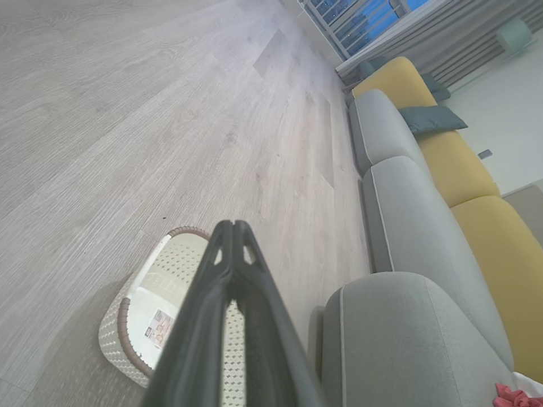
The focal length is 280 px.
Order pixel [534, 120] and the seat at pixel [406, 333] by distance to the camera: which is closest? The seat at pixel [406, 333] is the nearer one.
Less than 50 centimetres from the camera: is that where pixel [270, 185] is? No.
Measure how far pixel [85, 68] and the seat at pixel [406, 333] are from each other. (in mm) Roughly 993 millimetres.
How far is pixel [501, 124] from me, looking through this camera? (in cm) 261.8 centimetres.
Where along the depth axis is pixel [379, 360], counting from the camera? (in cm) Pixel [379, 360] sits about 64.4 centimetres away.
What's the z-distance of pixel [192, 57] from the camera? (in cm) About 103.5 centimetres from the camera.
